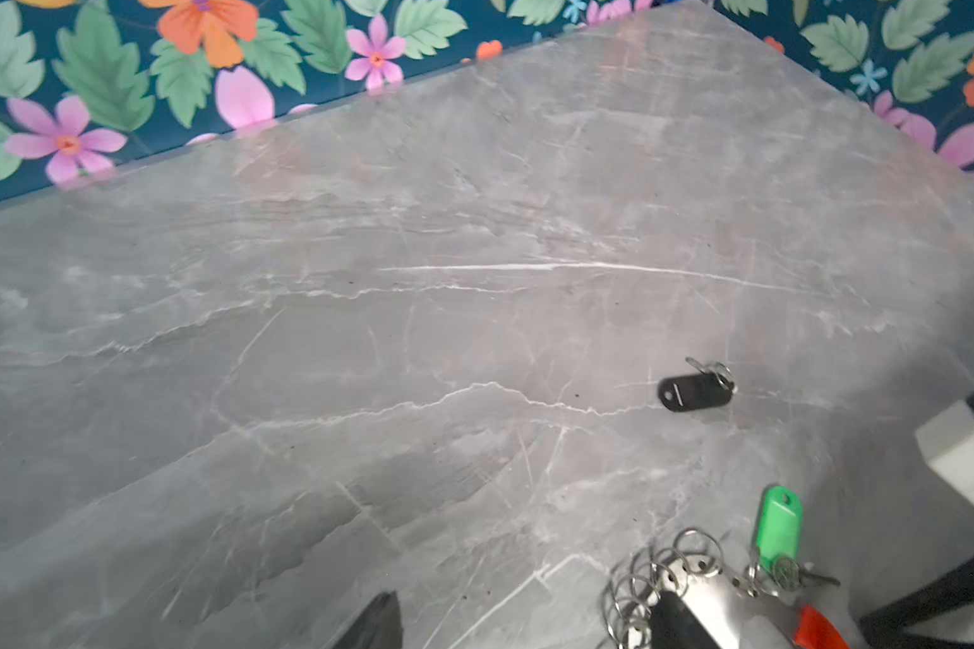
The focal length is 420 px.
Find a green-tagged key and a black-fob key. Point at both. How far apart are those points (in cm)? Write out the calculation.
Green-tagged key: pixel (778, 529), depth ≈ 23.7 cm
Black-fob key: pixel (694, 392), depth ≈ 27.2 cm
Gap across the image ≈ 7.8 cm
Depth gap = 27.2 − 23.7 = 3.5 cm
Distance = √(gap across the image² + depth gap²) = √(7.8² + 3.5²) = 8.5 cm
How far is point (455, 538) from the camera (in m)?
0.22
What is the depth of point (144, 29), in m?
0.30
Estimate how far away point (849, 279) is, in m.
0.34
